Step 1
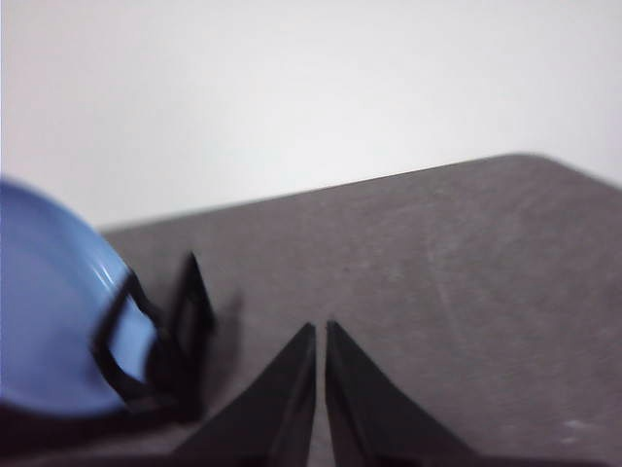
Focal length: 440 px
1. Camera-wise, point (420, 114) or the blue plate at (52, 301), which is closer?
blue plate at (52, 301)
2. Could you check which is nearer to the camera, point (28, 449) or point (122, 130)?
point (28, 449)
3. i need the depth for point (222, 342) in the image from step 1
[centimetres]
39.7
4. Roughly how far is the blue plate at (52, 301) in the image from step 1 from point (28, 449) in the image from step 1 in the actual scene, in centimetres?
10.8
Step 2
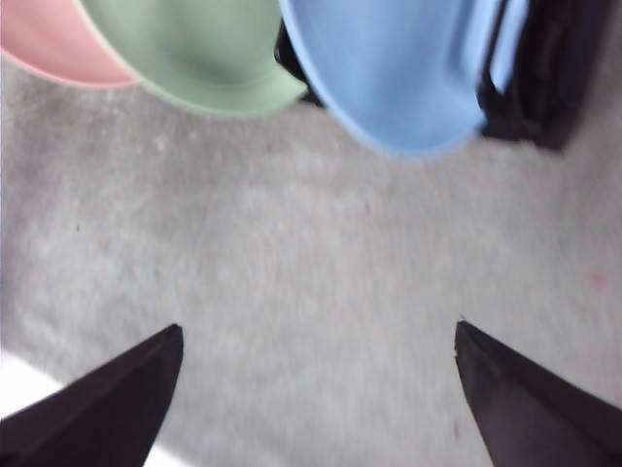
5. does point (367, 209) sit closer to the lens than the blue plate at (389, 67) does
no
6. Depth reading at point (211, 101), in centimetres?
30.1
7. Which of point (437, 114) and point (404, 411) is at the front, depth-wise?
point (437, 114)
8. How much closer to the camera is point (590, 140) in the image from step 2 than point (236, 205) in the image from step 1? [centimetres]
44.8
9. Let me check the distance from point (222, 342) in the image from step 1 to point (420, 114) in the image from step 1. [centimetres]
49.7
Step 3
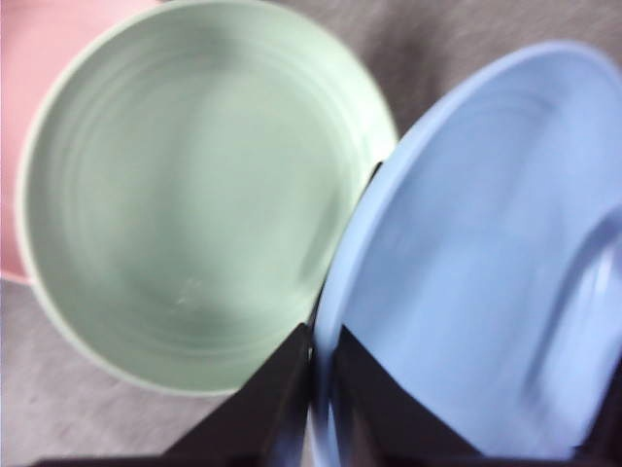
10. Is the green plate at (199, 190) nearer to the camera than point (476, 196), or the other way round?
point (476, 196)
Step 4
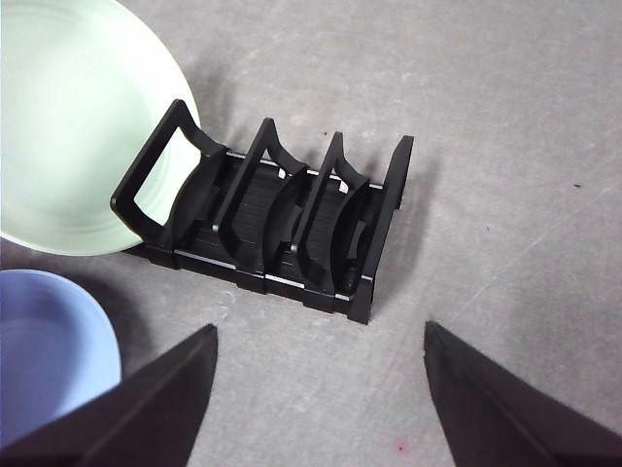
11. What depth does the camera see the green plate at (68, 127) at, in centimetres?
33.4
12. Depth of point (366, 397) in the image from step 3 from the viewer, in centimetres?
8.2
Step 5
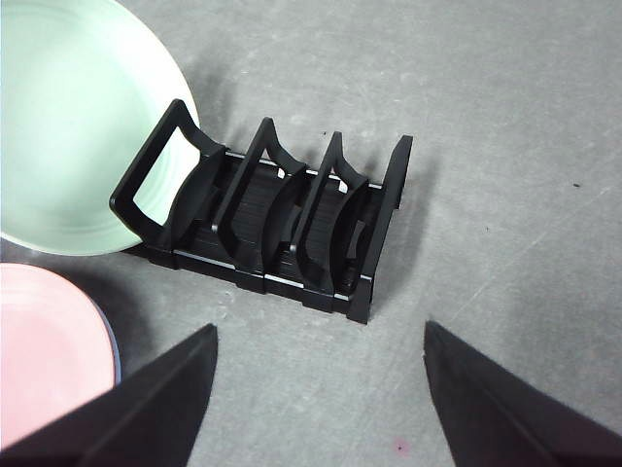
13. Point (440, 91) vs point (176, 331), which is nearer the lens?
point (176, 331)
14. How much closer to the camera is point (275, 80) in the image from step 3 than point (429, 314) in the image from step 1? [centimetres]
15.2
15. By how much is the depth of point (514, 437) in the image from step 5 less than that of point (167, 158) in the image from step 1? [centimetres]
60.2
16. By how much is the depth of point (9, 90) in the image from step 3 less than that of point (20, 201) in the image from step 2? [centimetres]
20.7
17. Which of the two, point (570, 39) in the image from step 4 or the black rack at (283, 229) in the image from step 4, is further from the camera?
point (570, 39) in the image from step 4
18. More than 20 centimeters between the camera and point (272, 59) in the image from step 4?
yes
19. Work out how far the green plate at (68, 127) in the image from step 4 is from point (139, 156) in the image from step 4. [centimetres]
6.5
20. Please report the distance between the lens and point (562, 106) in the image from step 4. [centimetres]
41.9
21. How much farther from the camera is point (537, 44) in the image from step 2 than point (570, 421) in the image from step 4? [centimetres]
21.4
